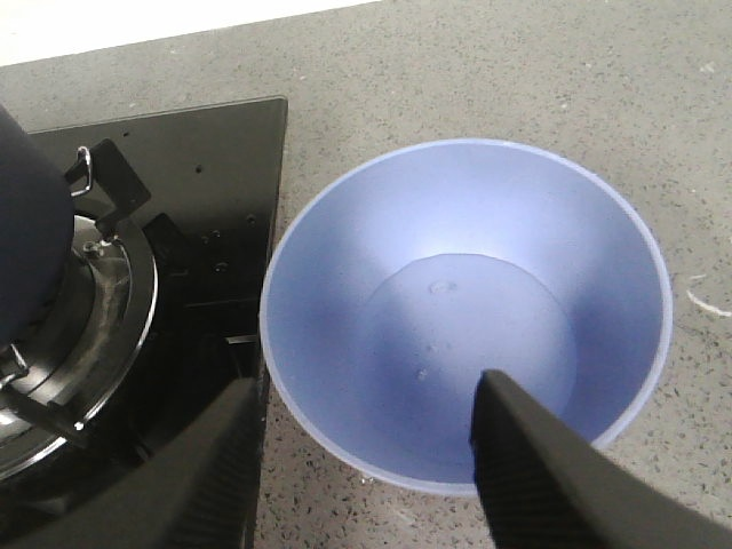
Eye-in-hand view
Q: Need the closer of pixel 320,463 and pixel 676,134 to the camera.
A: Pixel 320,463.
Q: How far is pixel 117,375 from me, looking through this camera (millimeters)?
A: 289 mm.
Q: hey which is further back, pixel 596,85 or pixel 85,499
A: Pixel 596,85.
Q: What depth would a depth sensor at the camera report for pixel 440,499 (millimeters)?
A: 239 mm.
Q: Pixel 676,134 is how far from pixel 320,463 (millimeters)?
A: 268 mm.
Q: Looking at this photo, what's the depth of pixel 319,128 (millimeters)?
A: 385 mm.
